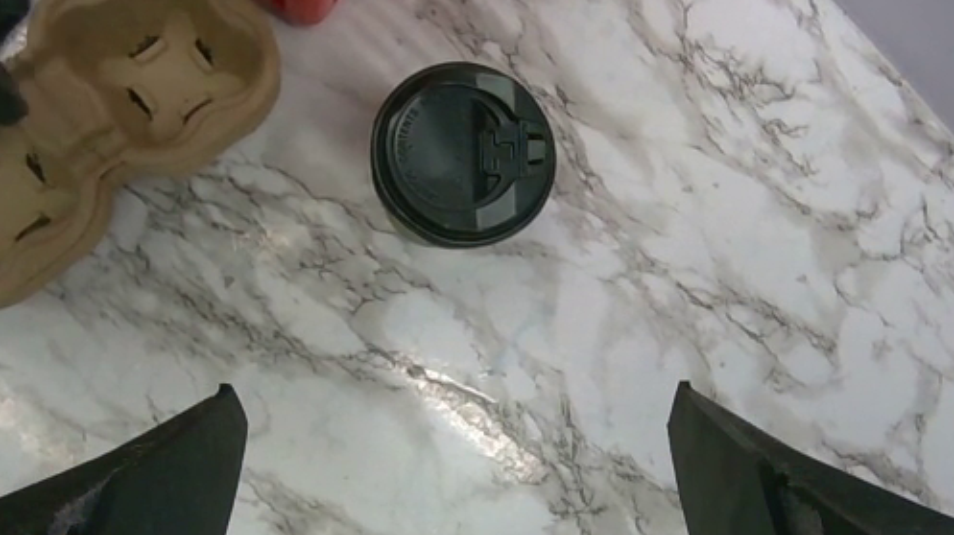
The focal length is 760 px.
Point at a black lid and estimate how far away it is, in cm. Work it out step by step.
Pixel: (465, 152)
Opposite edges: (464, 64), (464, 246)
Size in the image = 246 - 64 = 182 px
Real size ~ 8.5 cm
Depth = focal length * real size / size in the image = 760 * 8.5 / 182 = 35.5 cm
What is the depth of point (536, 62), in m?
0.486
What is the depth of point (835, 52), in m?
0.535
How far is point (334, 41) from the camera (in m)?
0.459
